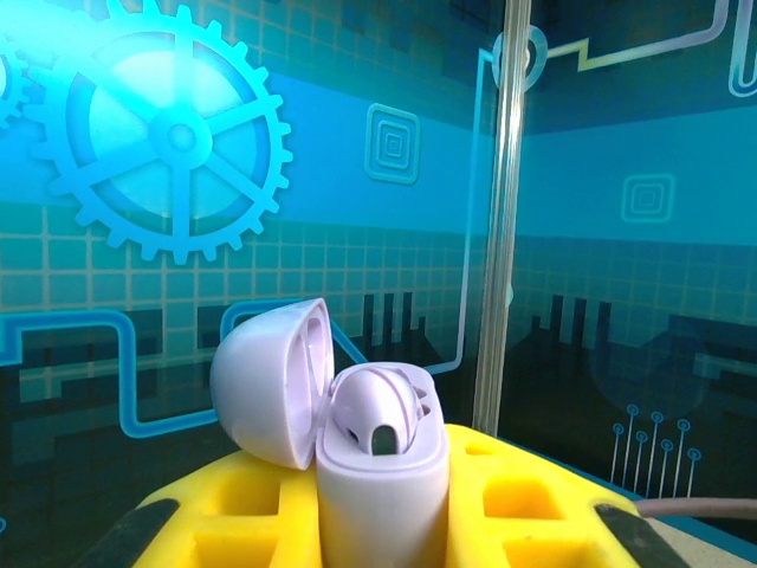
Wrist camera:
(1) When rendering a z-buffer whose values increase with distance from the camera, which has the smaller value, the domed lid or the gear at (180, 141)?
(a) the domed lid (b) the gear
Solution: a
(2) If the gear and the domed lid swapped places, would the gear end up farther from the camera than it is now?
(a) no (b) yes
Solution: a
